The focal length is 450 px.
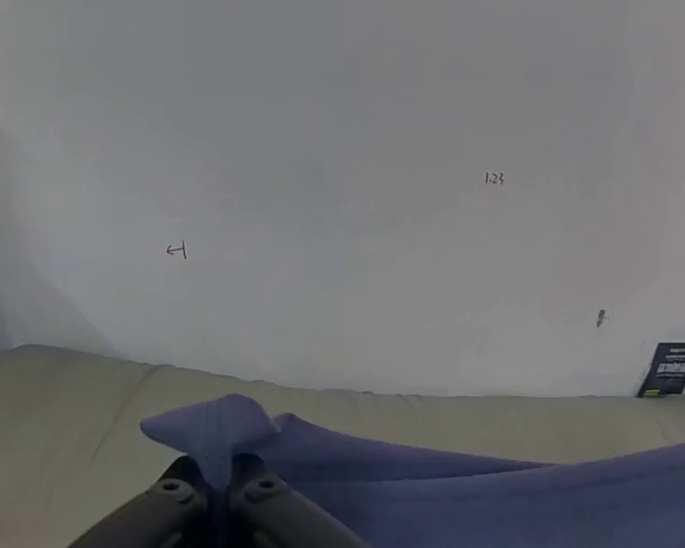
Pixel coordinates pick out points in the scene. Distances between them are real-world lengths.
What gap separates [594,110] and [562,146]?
10.6cm

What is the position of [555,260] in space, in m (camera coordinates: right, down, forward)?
(0.462, -0.026, 0.930)

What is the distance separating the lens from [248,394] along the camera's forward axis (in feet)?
3.061

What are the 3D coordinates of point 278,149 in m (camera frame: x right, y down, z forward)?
(-0.115, -0.238, 0.840)

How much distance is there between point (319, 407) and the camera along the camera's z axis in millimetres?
918

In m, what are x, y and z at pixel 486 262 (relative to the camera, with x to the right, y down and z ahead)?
(0.302, -0.023, 0.931)

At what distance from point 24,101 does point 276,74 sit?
57.3 cm

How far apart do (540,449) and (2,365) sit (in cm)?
119.4

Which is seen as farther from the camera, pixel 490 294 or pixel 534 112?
pixel 490 294

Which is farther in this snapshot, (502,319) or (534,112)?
(502,319)

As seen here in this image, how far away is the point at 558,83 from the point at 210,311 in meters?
0.871

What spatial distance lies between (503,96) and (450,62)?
0.120m

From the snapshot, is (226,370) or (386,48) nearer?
(386,48)

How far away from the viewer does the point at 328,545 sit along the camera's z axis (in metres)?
0.073

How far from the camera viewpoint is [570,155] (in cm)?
84.4

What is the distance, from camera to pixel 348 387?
3.451ft

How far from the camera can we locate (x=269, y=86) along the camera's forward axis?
79.2 cm

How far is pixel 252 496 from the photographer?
8.7 cm

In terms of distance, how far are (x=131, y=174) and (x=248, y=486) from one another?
2.967 ft

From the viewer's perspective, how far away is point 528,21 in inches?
29.24

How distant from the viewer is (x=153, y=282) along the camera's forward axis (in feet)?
3.124
